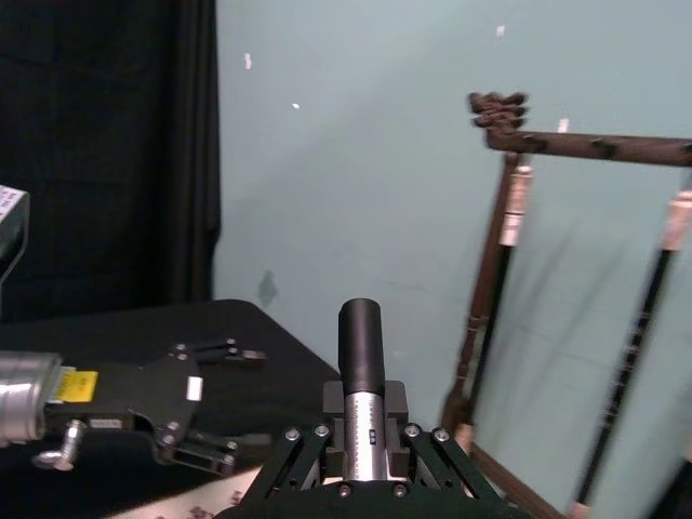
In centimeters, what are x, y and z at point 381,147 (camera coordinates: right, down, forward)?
(4.9, -14.5, 54.8)

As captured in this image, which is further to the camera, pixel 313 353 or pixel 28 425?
pixel 313 353

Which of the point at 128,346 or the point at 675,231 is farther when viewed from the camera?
the point at 128,346

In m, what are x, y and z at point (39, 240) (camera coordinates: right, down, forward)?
(-0.586, -0.037, 0.814)

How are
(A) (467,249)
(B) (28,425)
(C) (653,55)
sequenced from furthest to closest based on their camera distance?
1. (A) (467,249)
2. (C) (653,55)
3. (B) (28,425)

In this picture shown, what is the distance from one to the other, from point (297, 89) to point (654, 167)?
0.525 metres

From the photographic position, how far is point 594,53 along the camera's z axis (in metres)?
0.344

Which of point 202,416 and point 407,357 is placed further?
point 407,357

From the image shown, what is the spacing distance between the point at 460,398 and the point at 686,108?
26.5 cm

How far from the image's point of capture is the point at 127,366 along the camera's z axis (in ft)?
1.049

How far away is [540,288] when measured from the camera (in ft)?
1.280

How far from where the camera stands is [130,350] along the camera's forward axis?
2.054ft

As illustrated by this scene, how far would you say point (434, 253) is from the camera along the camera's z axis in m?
0.491

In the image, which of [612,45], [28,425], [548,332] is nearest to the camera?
[28,425]

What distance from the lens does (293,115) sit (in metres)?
0.701

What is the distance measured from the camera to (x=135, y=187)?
0.903 meters

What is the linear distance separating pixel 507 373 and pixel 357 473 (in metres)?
0.327

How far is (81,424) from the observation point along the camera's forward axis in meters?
0.285

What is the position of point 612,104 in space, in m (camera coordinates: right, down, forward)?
(0.215, -0.124, 0.336)

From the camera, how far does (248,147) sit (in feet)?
2.748

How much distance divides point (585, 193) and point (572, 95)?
8.4cm

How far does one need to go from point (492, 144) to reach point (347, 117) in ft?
1.091

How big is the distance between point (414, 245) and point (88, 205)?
2.280 feet
